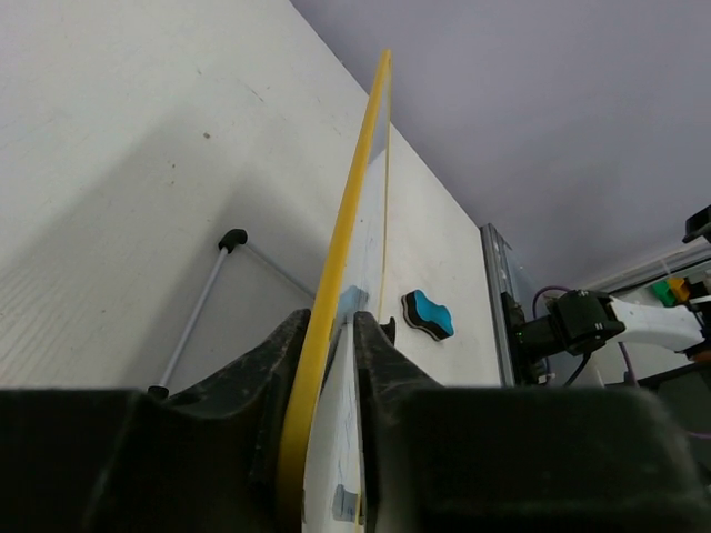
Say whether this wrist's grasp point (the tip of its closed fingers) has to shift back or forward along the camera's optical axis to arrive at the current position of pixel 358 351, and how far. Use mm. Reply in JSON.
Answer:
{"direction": "back", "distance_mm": 43}

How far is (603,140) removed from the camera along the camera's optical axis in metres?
0.762

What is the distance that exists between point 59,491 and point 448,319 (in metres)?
0.498

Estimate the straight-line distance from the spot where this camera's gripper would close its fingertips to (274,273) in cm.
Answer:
20.2

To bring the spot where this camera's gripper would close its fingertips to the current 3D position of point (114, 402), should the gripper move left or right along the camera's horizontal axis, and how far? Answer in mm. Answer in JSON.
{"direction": "left", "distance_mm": 16}

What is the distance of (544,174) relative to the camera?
81.9cm

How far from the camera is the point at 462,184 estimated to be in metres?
0.847

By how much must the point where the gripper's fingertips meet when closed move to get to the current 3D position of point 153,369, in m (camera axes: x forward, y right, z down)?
(0.086, -0.099, 0.037)

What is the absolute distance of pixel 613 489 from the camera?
3.0 cm

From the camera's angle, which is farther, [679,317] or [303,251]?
[679,317]

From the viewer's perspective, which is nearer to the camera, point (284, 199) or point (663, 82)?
point (284, 199)

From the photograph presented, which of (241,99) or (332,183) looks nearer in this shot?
(241,99)

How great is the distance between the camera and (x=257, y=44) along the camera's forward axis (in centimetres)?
49.1

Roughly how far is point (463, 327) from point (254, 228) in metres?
0.345

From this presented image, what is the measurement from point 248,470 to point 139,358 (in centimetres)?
18.2

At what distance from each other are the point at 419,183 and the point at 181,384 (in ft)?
1.784

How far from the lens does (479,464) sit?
0.032 metres

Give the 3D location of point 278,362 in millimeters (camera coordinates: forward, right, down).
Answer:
(100, -16, 21)

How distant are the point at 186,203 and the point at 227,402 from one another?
259mm

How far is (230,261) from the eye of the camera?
31.3cm

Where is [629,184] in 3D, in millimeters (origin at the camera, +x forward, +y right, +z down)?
(813, 531, -162)

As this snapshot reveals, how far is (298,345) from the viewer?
120 millimetres

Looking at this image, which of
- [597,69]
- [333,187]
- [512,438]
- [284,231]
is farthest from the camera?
[597,69]

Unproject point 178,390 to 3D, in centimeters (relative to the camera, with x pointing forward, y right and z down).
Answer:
(24.1, -9.4, 6.6)

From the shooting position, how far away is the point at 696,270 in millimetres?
874

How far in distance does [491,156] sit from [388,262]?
0.426 meters

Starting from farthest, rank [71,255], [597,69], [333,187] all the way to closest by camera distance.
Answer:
[597,69] > [333,187] > [71,255]
